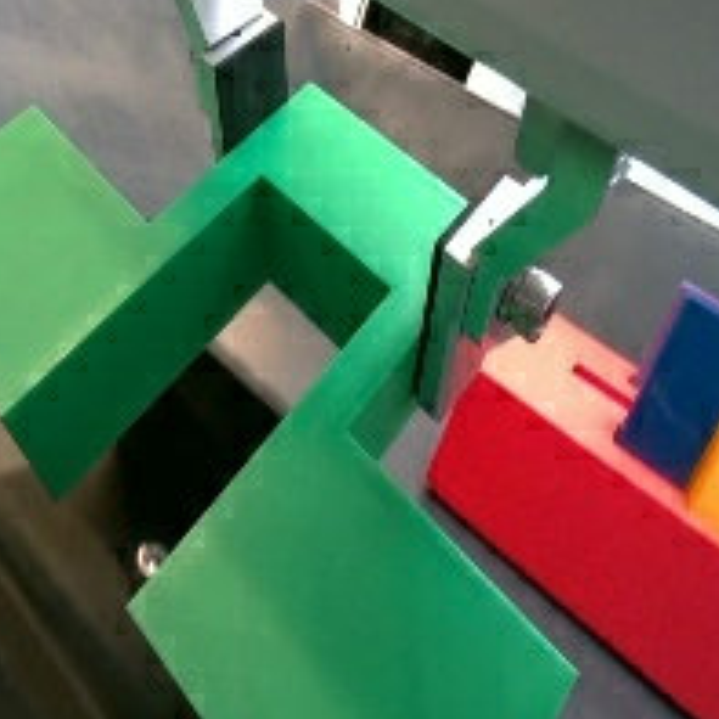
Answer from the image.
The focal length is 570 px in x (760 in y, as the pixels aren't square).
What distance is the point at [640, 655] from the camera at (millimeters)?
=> 236 mm
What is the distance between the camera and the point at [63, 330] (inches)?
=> 4.7 in
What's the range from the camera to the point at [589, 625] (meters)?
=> 0.245 m
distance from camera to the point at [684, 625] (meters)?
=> 0.228 m
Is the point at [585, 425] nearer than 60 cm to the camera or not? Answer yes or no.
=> Yes
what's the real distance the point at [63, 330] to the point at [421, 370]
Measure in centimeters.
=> 7.8 cm
